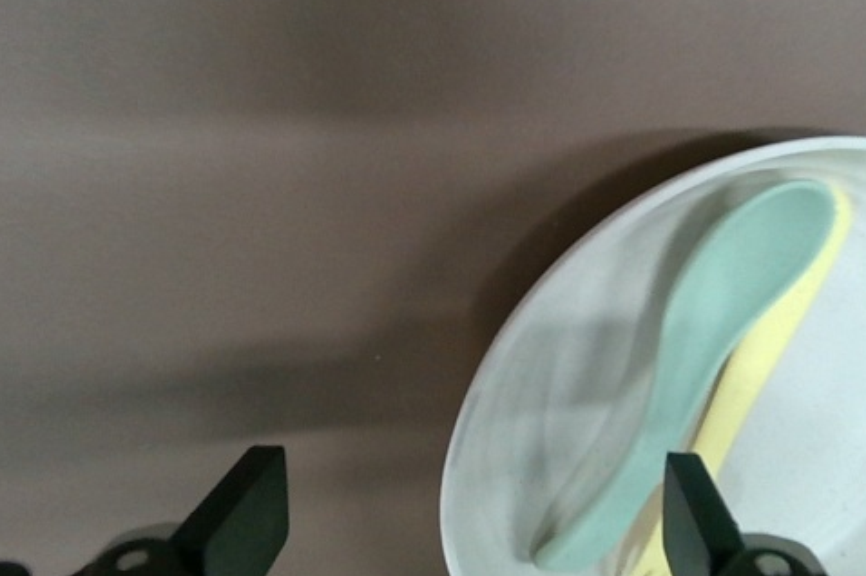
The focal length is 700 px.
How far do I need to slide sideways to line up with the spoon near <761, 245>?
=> 76 millimeters right, approximately.
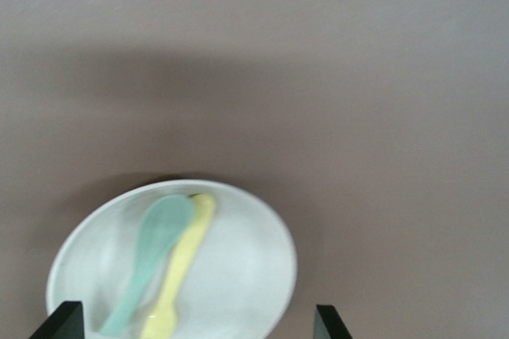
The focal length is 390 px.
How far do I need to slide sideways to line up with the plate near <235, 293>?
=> 21 millimeters right, approximately.
